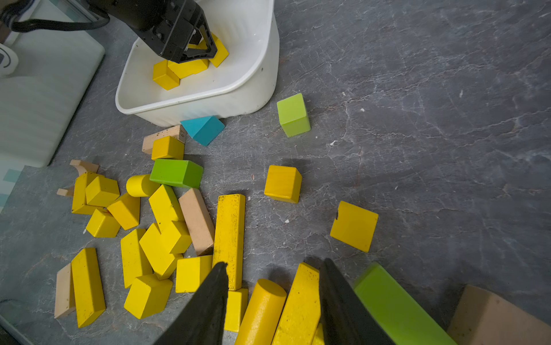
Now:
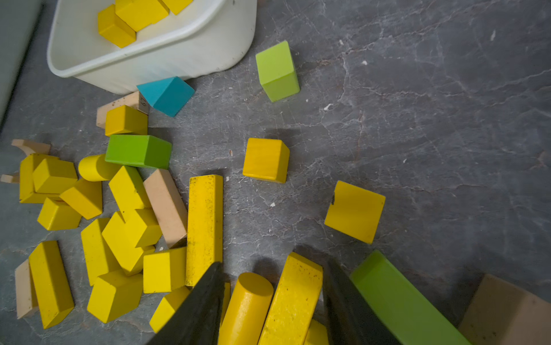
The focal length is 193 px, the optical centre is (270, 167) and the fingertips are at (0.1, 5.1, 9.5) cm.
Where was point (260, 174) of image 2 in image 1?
[279, 194]
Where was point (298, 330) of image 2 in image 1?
[307, 329]
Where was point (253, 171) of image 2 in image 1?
[273, 192]
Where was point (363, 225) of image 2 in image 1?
[360, 237]
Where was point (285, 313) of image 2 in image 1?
[296, 314]
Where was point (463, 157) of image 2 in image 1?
[443, 186]
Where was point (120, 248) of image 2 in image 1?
[155, 255]
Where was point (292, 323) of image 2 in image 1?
[302, 322]
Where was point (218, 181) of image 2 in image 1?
[242, 200]
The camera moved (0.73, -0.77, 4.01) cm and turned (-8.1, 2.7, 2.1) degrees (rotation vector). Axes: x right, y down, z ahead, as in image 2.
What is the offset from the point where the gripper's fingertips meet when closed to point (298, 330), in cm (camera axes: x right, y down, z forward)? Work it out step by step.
Match in image 1: (307, 329)
Lens distortion: small
Without the rotation = (307, 329) rotated by (8.1, -2.7, -2.1) degrees = (299, 285)
Parallax in y = 285 - 330 = -45 px
Pixels from centre = 285 - 167 = 118 px
Depth = (focal length · move down - pixels from centre · move ahead) / parallax = (193 · (-0.77) - 118 · 4.01) / (-45) = (-148.61 - 473.18) / (-45) = -621.79 / (-45) = 13.8 cm
Right of the camera ≈ 2.0 cm
Down from the camera ≈ 10.9 cm
Offset = (right, down, depth) - fingertips = (2.0, 10.9, 13.8) - (0.1, 5.1, 9.5) = (1.9, 5.8, 4.3) cm
Would closing now pinch that exact spot? no
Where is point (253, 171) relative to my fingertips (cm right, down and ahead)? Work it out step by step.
Match in image 1: (273, 192)
Lens distortion: small
Without the rotation = (273, 192) rotated by (8.1, -2.7, -2.1) degrees = (264, 165)
Parallax in x = 264 - 253 = 11 px
Pixels from centre = 264 - 270 = -6 px
Depth = (focal length · move right - pixels from centre · move ahead) / parallax = (193 · 0.73 - (-6) · 4.01) / 11 = (140.89 - (-24.06)) / 11 = 164.95 / 11 = 15.0 cm
Right of the camera = (x - centre x) · depth / focal length = (253 - 270) · 15.0 / 193 = -1.3 cm
Down from the camera = (y - centre y) · depth / focal length = (171 - 167) · 15.0 / 193 = 0.3 cm
Offset = (right, down, depth) - fingertips = (-1.3, 0.3, 15.0) - (0.1, 5.1, 9.5) = (-1.4, -4.8, 5.5) cm
Would closing now pinch that exact spot? no
